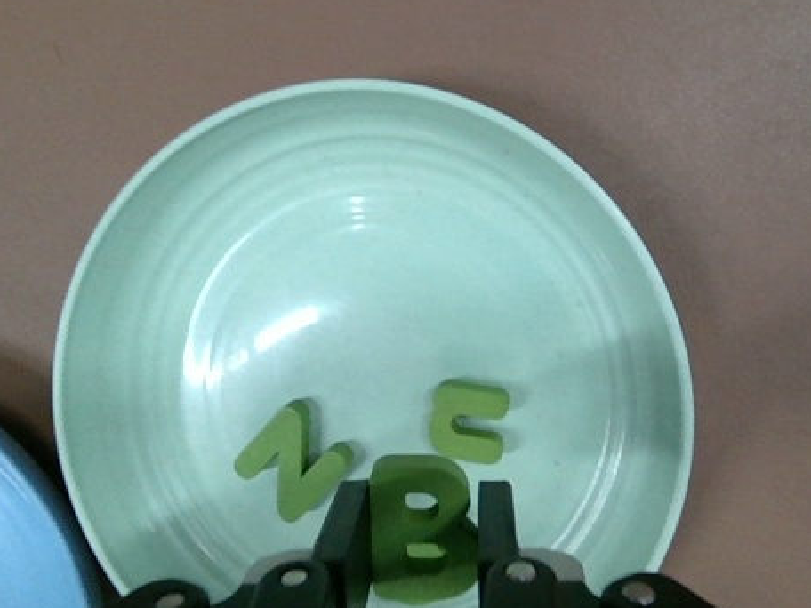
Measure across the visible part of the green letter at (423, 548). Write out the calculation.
Physical size ≈ 3.2 cm
Edges: (421, 455), (425, 600)
Size in the image = sqrt((425 - 421)^2 + (600 - 455)^2) = 145 px
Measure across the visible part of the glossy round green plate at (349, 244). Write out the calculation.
Physical size ≈ 19.1 cm
Edges: (58, 343), (680, 331)
Size in the image = sqrt((680 - 58)^2 + (343 - 331)^2) = 622 px
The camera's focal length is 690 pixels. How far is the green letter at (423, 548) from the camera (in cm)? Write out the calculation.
Depth = focal length * physical size / size in the image = 690 * 3.2 / 145 = 15.2 cm
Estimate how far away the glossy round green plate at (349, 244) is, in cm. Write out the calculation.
Depth = focal length * physical size / size in the image = 690 * 19.1 / 622 = 21.2 cm
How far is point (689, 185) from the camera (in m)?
0.215
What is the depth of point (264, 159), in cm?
21.9
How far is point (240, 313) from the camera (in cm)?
23.2
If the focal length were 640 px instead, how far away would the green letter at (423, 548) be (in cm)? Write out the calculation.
Depth = focal length * physical size / size in the image = 640 * 3.2 / 145 = 14.1 cm
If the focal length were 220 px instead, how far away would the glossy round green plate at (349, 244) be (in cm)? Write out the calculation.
Depth = focal length * physical size / size in the image = 220 * 19.1 / 622 = 6.8 cm
